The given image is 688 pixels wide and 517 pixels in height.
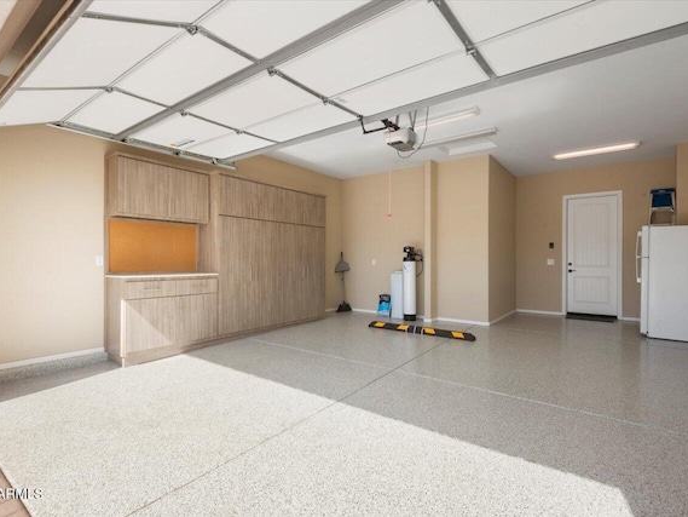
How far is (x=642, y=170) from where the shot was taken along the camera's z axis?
21.0 ft

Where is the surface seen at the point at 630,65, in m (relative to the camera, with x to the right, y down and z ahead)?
(2.69, -1.80, 3.25)

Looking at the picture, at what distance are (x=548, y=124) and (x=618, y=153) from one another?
2.36m

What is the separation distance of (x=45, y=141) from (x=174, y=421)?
11.3ft

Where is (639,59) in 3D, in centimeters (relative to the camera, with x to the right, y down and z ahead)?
(268, -180, 314)

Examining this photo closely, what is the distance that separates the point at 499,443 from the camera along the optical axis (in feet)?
7.46

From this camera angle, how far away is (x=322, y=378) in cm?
355

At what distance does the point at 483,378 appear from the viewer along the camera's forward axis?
3.50 m

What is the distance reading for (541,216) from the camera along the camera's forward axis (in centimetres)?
741

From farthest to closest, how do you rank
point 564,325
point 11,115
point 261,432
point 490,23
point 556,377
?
1. point 564,325
2. point 556,377
3. point 11,115
4. point 261,432
5. point 490,23

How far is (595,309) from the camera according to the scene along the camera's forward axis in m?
6.94

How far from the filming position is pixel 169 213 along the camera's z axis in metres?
4.69

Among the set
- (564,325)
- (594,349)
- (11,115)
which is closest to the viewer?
(11,115)

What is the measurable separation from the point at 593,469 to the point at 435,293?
15.5ft

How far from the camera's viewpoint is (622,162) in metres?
6.53

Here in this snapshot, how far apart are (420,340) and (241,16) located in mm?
4392

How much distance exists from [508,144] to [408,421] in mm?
4746

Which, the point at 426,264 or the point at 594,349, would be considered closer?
the point at 594,349

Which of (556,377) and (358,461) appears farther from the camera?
(556,377)

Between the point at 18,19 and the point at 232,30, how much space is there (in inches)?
50.9

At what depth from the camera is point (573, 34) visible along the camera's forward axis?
217 centimetres

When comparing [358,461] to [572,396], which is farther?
[572,396]

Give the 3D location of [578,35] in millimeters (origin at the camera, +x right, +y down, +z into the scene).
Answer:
(1476, -1398, 2177)
